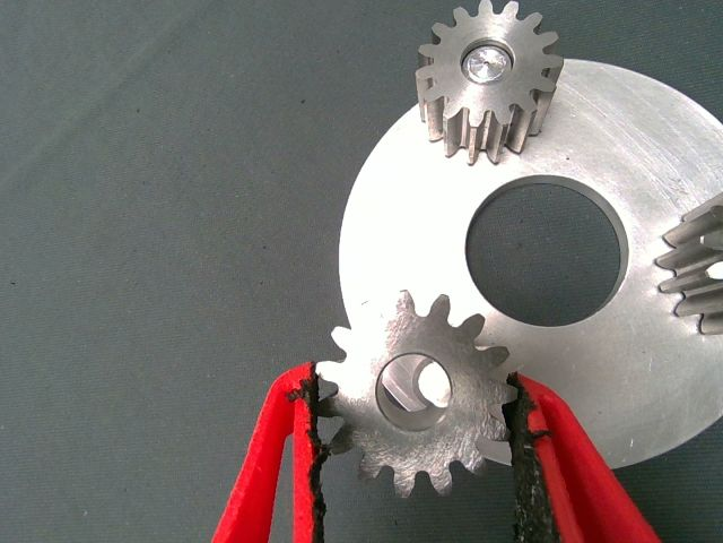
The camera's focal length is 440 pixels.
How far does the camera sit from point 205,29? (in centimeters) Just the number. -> 18.7
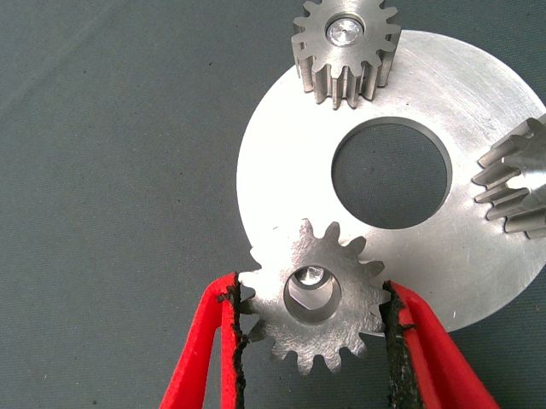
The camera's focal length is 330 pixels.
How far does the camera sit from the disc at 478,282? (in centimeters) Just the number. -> 12.9
